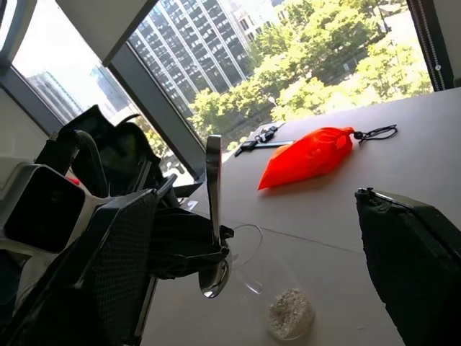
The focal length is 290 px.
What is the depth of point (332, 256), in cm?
37.8
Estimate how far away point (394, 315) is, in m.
0.077
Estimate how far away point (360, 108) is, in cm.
66.9
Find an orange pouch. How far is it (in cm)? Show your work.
Position in the image: (310, 154)
Edges: (314, 131), (332, 169)
Size in the image = sqrt((332 - 314)^2 + (169 - 131)^2) = 42 px
Physical size ≈ 8.0 cm
Depth = focal length * physical size / size in the image = 290 * 8.0 / 42 = 55.2 cm
